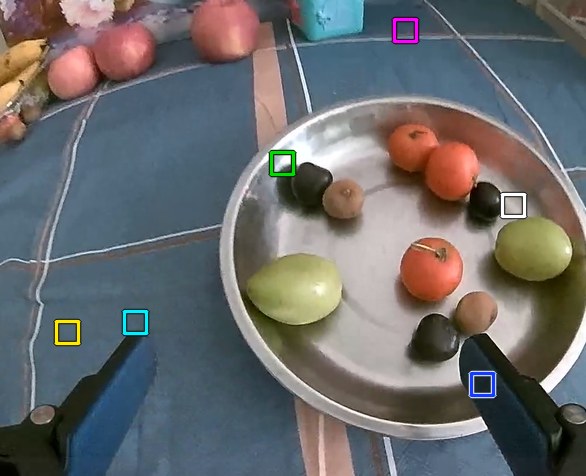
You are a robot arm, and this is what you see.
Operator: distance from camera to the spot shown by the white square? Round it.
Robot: About 0.23 m
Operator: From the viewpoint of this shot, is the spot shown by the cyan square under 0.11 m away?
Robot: No
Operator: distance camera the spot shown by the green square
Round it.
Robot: About 0.24 m
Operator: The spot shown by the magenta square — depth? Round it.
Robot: About 0.36 m
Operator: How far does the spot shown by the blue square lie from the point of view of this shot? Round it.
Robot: About 0.09 m
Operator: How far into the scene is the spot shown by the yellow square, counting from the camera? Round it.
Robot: About 0.22 m
